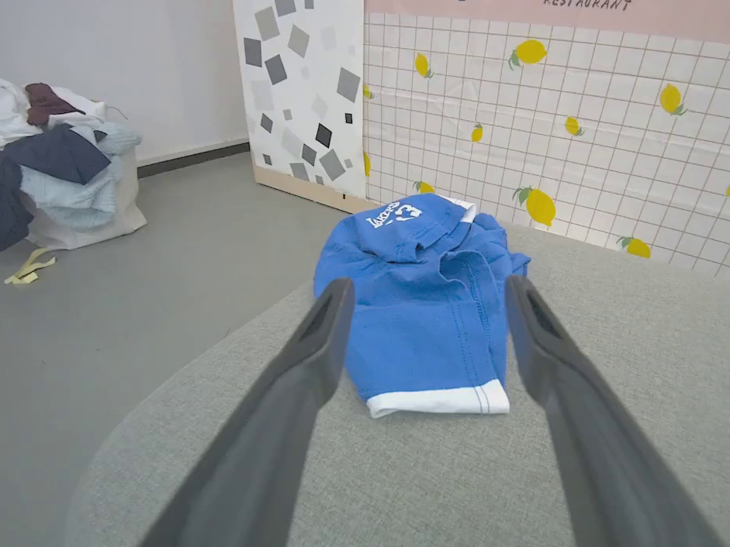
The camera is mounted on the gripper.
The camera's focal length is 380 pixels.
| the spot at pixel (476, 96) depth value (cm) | 92.7 |
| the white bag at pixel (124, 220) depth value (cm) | 126.1 |
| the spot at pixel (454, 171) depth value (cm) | 106.3 |
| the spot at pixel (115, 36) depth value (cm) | 143.9 |
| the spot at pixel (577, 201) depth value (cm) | 88.7 |
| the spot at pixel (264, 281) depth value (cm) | 106.1 |
